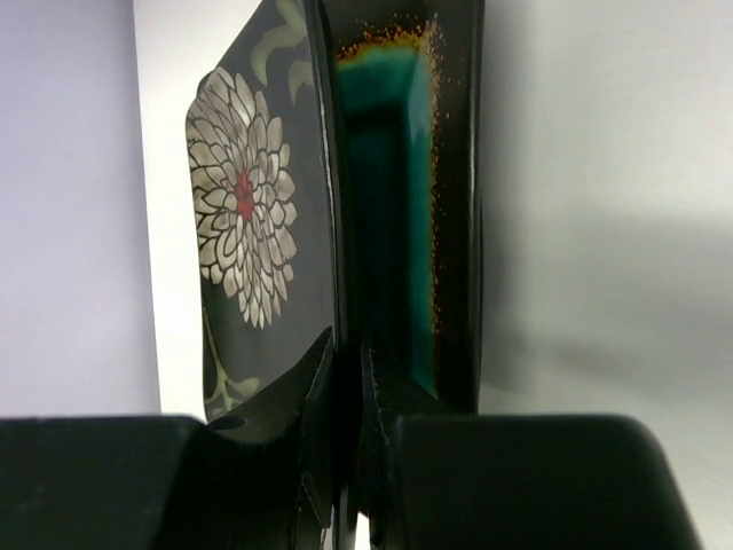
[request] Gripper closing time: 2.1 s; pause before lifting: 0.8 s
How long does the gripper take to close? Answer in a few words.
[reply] 2.1 s
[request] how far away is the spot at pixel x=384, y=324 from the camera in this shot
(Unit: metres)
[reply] 0.164 m
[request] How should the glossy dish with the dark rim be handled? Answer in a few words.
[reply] Gently, held by its edge
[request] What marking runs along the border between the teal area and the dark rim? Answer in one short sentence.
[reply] There is a band of orange-brown speckles.
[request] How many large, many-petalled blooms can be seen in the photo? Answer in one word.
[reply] One
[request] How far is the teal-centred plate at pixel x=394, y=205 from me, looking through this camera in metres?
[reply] 0.159 m
